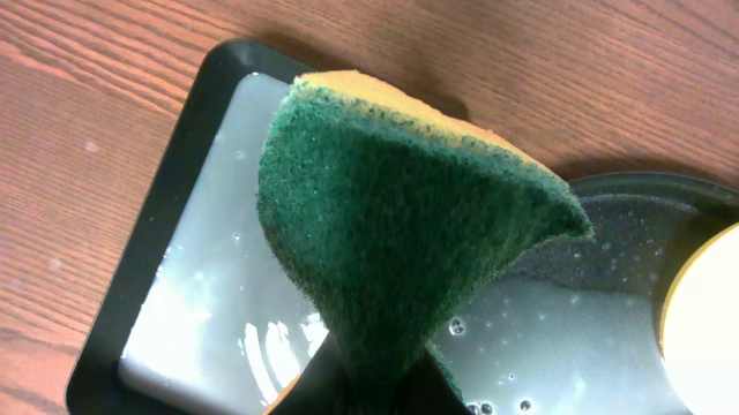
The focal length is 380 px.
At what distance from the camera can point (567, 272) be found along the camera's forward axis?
27.8 cm

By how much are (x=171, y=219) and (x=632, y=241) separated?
0.34m

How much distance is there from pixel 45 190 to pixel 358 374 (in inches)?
12.46

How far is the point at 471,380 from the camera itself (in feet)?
0.92

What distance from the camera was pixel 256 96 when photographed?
27.2 cm

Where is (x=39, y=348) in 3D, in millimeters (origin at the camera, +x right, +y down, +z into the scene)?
(-249, 105, 278)

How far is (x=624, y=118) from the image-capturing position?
0.28 meters

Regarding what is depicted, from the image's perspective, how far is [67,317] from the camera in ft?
0.91

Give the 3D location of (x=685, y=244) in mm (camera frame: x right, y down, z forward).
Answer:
(237, 28, 280)

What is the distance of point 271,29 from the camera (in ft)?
0.90

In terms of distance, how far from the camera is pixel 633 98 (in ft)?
0.92

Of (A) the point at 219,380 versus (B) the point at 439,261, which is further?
(A) the point at 219,380

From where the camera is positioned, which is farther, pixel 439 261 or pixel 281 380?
pixel 281 380

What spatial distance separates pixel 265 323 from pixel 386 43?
22.6 centimetres

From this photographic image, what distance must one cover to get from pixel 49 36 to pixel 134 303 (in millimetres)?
205

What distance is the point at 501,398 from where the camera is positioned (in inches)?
11.06

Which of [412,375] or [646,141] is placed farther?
[646,141]
